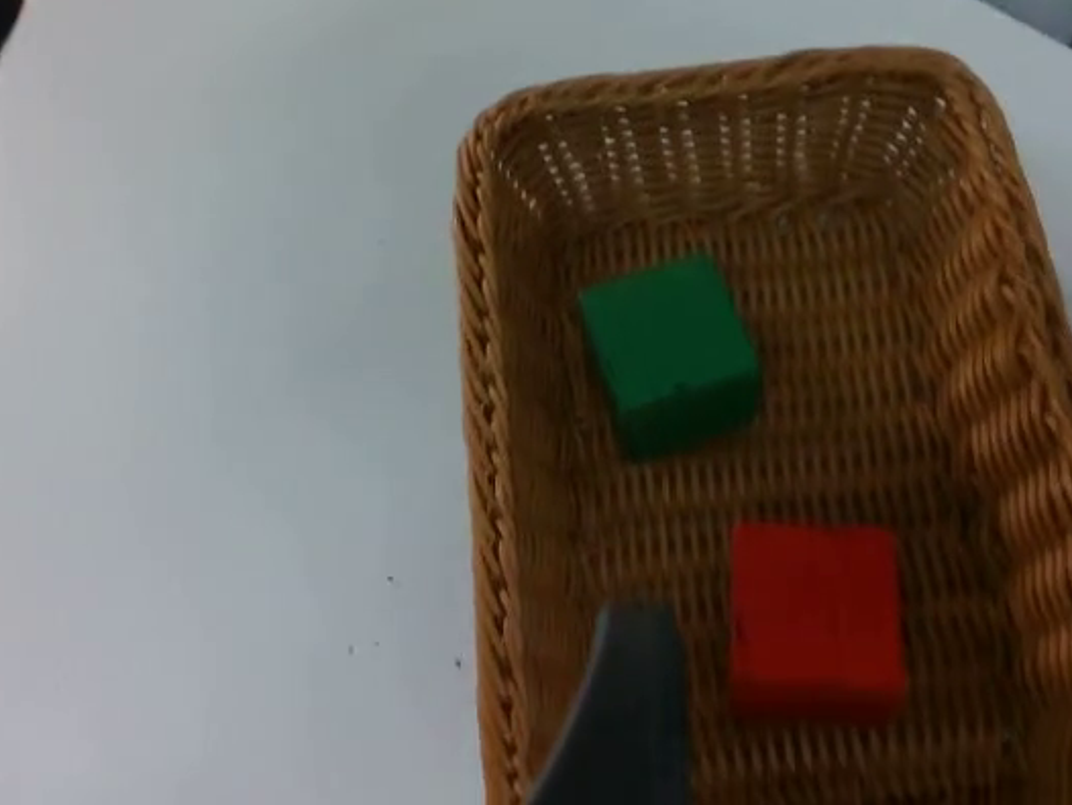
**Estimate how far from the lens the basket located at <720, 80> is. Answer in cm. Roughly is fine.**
approx. 46 cm

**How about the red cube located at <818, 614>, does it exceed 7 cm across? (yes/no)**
no

